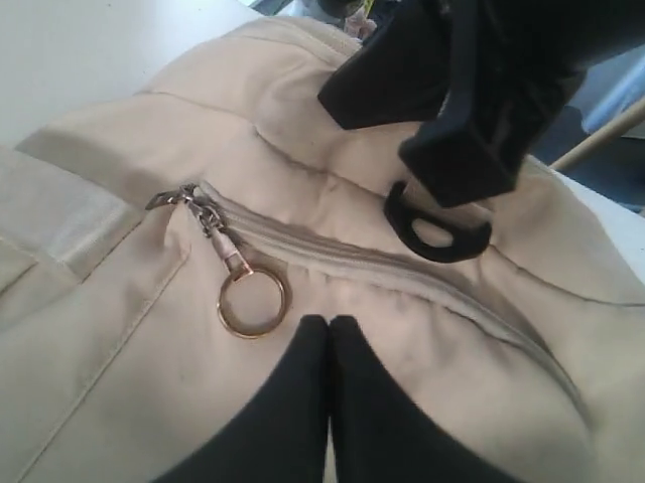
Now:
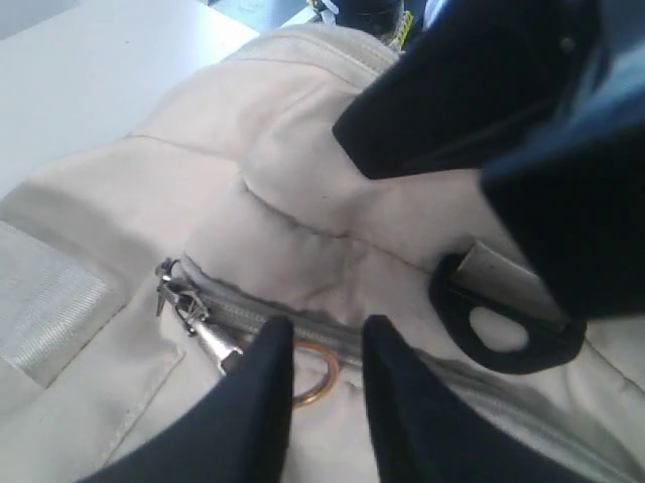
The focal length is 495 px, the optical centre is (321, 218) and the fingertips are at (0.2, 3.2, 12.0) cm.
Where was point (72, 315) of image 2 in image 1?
[103, 225]
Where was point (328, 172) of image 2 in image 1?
[314, 124]
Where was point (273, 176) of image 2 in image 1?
[275, 125]
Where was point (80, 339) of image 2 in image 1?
[108, 245]
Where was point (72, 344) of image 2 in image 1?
[103, 248]
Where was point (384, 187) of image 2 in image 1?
[353, 135]
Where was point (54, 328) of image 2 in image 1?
[91, 234]
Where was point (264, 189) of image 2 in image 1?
[269, 134]
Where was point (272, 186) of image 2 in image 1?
[275, 132]
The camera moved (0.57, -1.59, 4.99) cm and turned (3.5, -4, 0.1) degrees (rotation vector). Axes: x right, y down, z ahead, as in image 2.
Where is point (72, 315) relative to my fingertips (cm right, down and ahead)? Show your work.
In image 1: (103, 225)
Lens distortion: small
Without the rotation = (103, 225) rotated by (-3.5, 4, -0.1) degrees = (143, 255)
Disparity in x = 143 − 72 = 71 px
Pixels from centre = 143 − 321 = -178 px
Depth = (focal length × move right − pixels from centre × move ahead) / disparity = (495 × 0.57 − (-178) × 4.99) / 71 = (282.15 − (-888.22)) / 71 = 1170.37 / 71 = 16.5 cm
Right of the camera = (x − centre x) × depth / focal length = (72 − 321) × 16.5 / 495 = -8.3 cm
Down from the camera = (y − centre y) × depth / focal length = (315 − 218) × 16.5 / 495 = 3.2 cm
Offset = (right, down, depth) − fingertips = (-8.3, 3.2, 16.5) − (0.2, 3.2, 12.0) = (-8.5, 0.0, 4.5) cm
Between the fingers? no
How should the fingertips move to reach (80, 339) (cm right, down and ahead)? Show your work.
In image 1: (108, 245)
Lens distortion: small
Without the rotation = (108, 245) rotated by (-3.5, 4, -0.1) degrees = (147, 275)
Disparity in x = 147 − 80 = 67 px
Pixels from centre = 147 − 321 = -174 px
Depth = (focal length × move right − pixels from centre × move ahead) / disparity = (495 × 0.57 − (-174) × 4.99) / 67 = (282.15 − (-868.26)) / 67 = 1150.41 / 67 = 17.2 cm
Right of the camera = (x − centre x) × depth / focal length = (80 − 321) × 17.2 / 495 = -8.4 cm
Down from the camera = (y − centre y) × depth / focal length = (339 − 218) × 17.2 / 495 = 4.2 cm
Offset = (right, down, depth) − fingertips = (-8.4, 4.2, 17.2) − (0.2, 3.2, 12.0) = (-8.6, 1.0, 5.2) cm
Between the fingers? no
